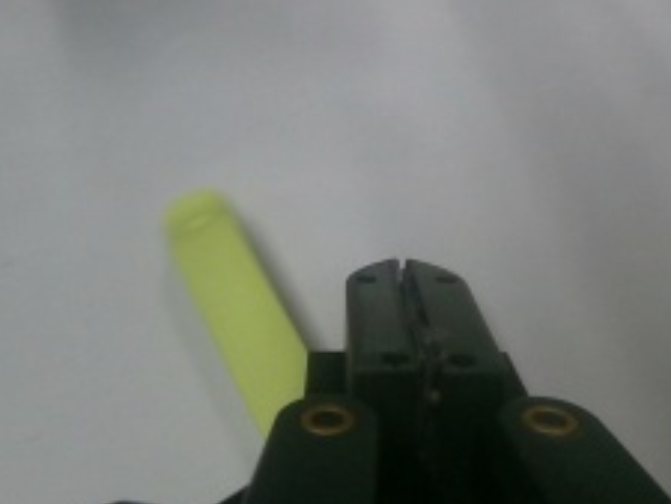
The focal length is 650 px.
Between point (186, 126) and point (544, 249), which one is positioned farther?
point (186, 126)

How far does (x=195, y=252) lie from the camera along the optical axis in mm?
119

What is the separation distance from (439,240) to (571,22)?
2.64 inches

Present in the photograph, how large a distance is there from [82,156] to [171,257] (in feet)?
0.116

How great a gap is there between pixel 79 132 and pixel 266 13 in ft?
0.176

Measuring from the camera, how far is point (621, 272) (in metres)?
0.120

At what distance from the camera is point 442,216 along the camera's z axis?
129 millimetres

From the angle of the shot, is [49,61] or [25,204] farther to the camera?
[49,61]

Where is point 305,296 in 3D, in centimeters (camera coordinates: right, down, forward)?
(-0.6, 0.9, 12.2)

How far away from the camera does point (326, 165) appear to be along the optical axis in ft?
0.450

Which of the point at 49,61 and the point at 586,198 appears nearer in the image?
the point at 586,198

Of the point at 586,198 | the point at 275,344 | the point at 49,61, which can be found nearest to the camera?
the point at 275,344

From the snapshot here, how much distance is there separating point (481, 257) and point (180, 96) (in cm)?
7.8

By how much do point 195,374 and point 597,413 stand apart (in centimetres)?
7.0

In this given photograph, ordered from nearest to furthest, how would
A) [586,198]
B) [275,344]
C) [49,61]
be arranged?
[275,344], [586,198], [49,61]

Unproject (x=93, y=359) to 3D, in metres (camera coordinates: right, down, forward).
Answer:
(-0.045, 0.020, 0.119)

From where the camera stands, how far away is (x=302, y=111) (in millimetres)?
145

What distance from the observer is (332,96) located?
0.147 m

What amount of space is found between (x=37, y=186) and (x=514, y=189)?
10.1 cm

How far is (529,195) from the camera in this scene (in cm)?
13.0

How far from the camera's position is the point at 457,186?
0.132 metres

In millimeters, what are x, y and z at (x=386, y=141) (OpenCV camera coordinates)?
(11, -23, 139)

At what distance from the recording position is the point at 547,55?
14.8 cm
